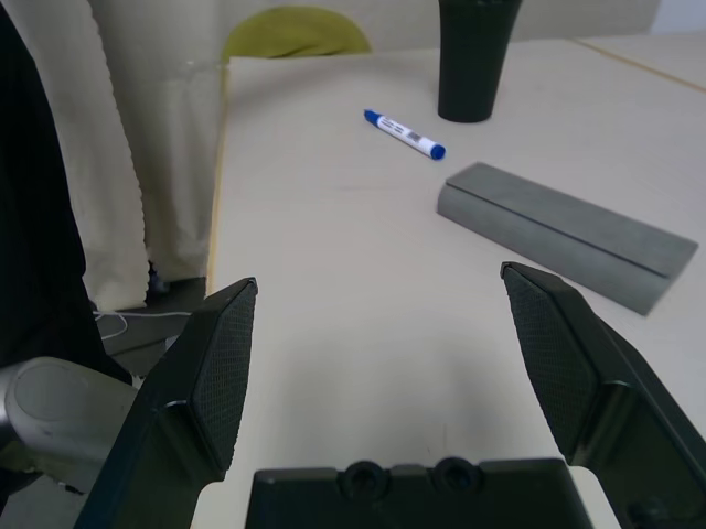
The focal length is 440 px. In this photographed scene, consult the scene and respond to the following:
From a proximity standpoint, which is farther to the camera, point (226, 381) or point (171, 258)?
point (171, 258)

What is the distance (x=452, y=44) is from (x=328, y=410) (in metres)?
0.398

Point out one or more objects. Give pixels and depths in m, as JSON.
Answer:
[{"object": "case", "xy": [563, 230], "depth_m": 0.278}, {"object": "pale curtain", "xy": [122, 164], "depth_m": 1.115}]

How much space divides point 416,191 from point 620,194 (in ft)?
0.557

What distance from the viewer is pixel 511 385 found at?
22.0 centimetres

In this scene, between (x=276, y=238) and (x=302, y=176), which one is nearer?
(x=276, y=238)

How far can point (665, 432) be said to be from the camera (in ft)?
0.228

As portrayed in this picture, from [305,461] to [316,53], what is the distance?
1.022 meters

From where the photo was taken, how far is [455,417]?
0.677ft

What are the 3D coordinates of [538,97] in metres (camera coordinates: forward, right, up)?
(0.555, 0.243, 0.215)

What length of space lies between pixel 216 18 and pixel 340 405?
1.089 metres

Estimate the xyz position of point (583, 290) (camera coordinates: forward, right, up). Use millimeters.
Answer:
(273, 147, -16)

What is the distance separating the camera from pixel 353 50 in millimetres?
1039

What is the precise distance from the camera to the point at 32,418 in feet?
1.168

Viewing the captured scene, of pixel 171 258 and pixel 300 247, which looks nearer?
pixel 300 247

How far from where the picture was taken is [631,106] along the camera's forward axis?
0.521 meters

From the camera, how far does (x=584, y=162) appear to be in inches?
16.09

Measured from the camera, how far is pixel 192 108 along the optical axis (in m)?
1.144
